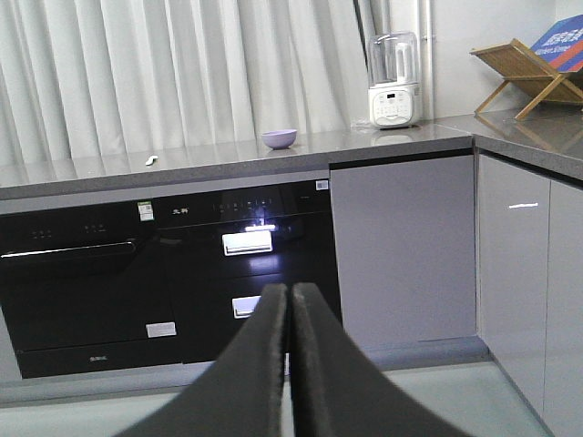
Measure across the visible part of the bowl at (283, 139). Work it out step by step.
Actual span ≈ 11.3 cm
Opposite edges: (264, 141), (295, 138)
Span in pixels = √((295 − 264)² + (141 − 138)²) = 31 px
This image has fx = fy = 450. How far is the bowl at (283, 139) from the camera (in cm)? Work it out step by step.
Depth = focal length × actual span / span in pixels = 450 × 11.3 / 31 = 164.0 cm
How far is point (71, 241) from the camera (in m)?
1.532
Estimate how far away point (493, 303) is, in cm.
140.5
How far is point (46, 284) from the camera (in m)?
1.567
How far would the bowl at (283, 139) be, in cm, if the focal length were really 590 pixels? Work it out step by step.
Depth = focal length × actual span / span in pixels = 590 × 11.3 / 31 = 215.1 cm
